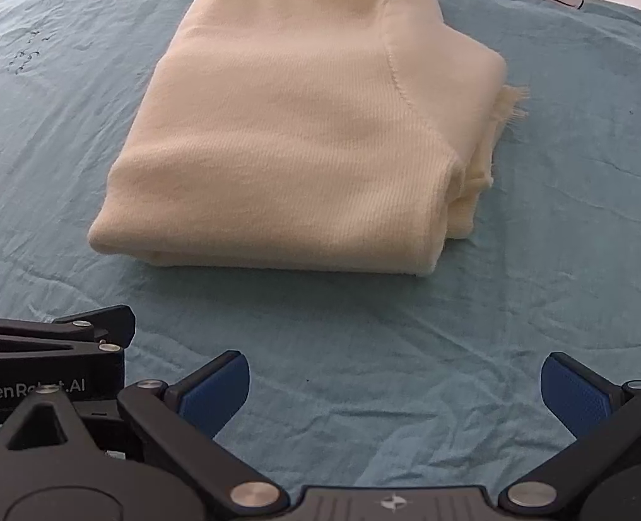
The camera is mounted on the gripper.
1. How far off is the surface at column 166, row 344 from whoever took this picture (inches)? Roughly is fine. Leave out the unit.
10
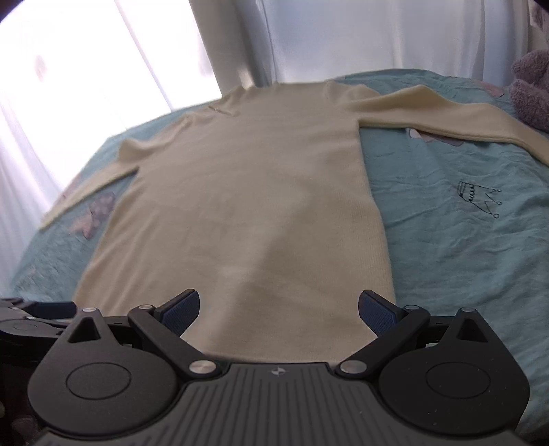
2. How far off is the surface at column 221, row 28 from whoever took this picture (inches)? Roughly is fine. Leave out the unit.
18
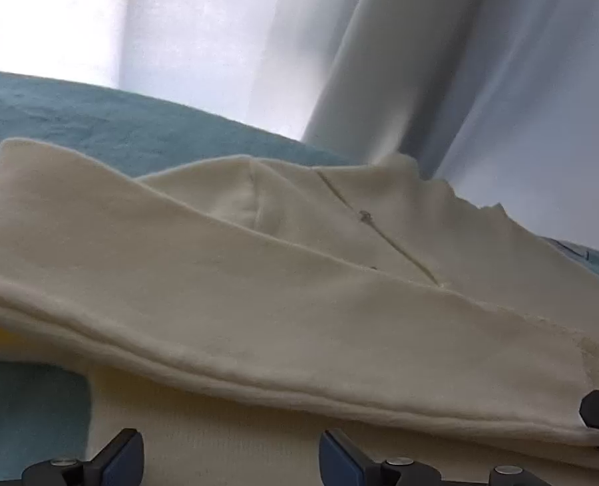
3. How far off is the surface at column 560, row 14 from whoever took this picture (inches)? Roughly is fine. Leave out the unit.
15
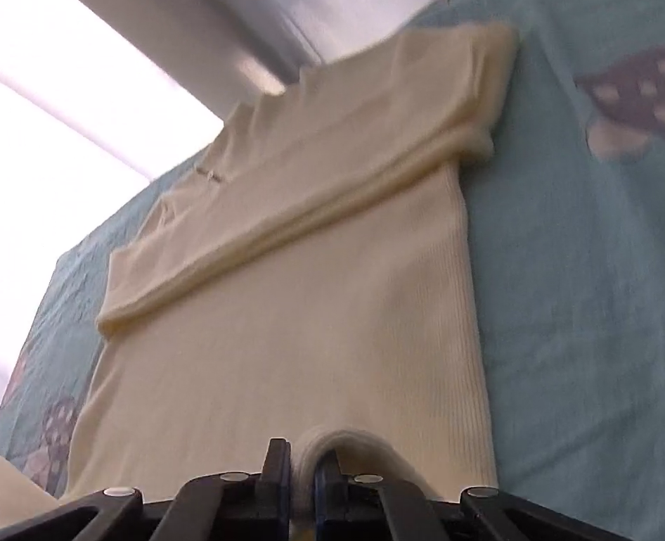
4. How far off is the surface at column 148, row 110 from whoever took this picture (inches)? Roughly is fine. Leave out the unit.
26
